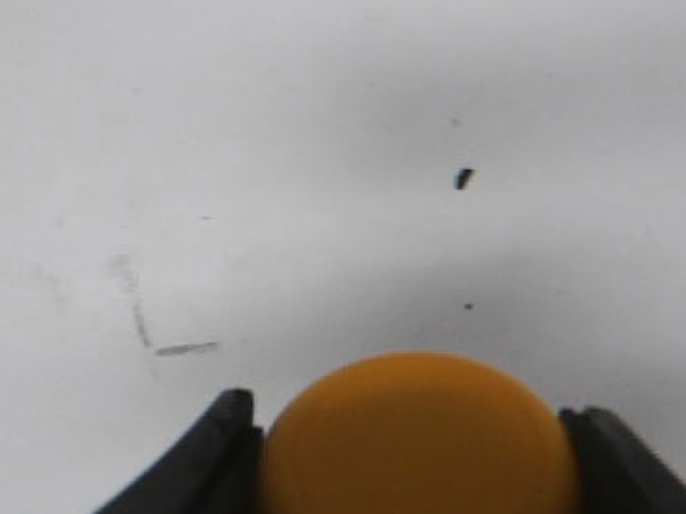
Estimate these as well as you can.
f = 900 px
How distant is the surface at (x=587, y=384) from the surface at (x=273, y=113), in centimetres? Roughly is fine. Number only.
11
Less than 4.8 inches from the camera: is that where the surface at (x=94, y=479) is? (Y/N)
N
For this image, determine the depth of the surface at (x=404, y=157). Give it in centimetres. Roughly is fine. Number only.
23
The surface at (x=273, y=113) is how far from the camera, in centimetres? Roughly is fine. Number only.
23
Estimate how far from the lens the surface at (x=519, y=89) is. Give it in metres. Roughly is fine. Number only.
0.22
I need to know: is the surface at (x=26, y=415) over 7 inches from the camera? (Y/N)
Y
